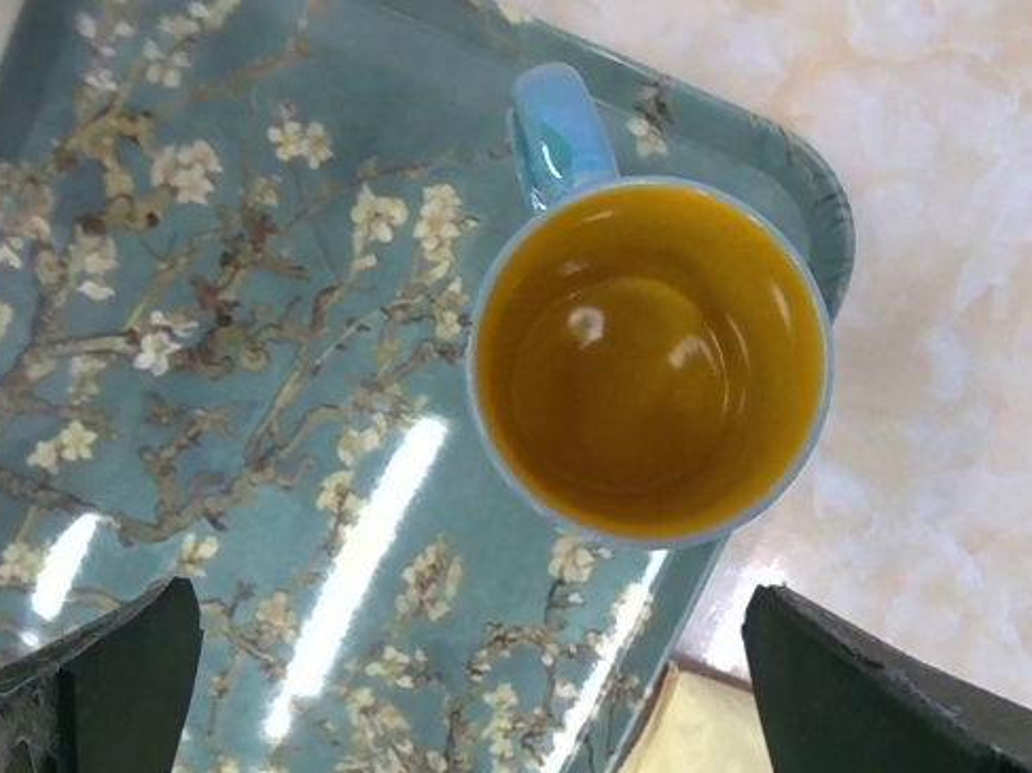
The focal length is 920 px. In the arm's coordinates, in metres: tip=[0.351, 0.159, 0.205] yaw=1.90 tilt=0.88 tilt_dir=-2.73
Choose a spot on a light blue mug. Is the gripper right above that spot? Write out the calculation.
Light blue mug: pixel (649, 358)
Spot straight below the gripper: (531, 539)
Error right in the image ≈ 0.042 m
Error up in the image ≈ 0.063 m
Image right, in the arm's axes = (cos(yaw), sin(yaw)) = (cos(1.90), sin(1.90)) = (-0.323, 0.946)
Image up, in the arm's axes = (-sin(yaw), cos(yaw)) = (-0.946, -0.323)
Move = error right × image right + error up × image up = 0.042 × (-0.323, 0.946) + 0.063 × (-0.946, -0.323) = (-0.073, 0.019) m
New position = tip + move = (0.351, 0.159) + (-0.073, 0.019) = (0.278, 0.178) m
Length of the move = √((-0.073)² + 0.019²) = 0.075 m
Lined up (within 0.02 m)? 0.075 ≥ 0.02, so no
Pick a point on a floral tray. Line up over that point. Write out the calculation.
Floral tray: pixel (168, 405)
Spot straight below the gripper: (531, 539)
Error right in the image ≈ -0.136 m
Error up in the image ≈ 0.048 m
Image right, in the arm's axes = (cos(yaw), sin(yaw)) = (cos(1.90), sin(1.90)) = (-0.323, 0.946)
Image up, in the arm's axes = (-sin(yaw), cos(yaw)) = (-0.946, -0.323)
Move = error right × image right + error up × image up = -0.136 × (-0.323, 0.946) + 0.048 × (-0.946, -0.323) = (-0.001, -0.144) m
New position = tip + move = (0.351, 0.159) + (-0.001, -0.144) = (0.350, 0.015) m
Length of the move = √((-0.001)² + (-0.144)²) = 0.144 m
Lined up before moving (within 0.02 m)? 0.144 ≥ 0.02, so no
